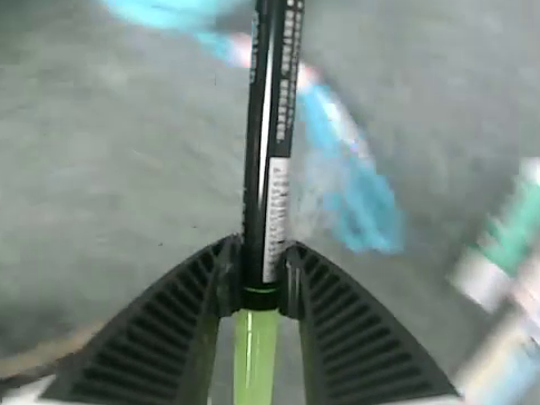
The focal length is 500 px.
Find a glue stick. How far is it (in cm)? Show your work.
Position in the image: (486, 269)
Endpoints: (489, 219), (531, 245)
Span in the image = sqrt((531 - 489)^2 + (245 - 219)^2) = 49 px
True span ≈ 2.8 cm
Depth = focal length * true span / span in the image = 500 * 2.8 / 49 = 28.6 cm
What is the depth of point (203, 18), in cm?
24.0
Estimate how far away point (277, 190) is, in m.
0.12
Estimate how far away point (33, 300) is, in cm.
23.4
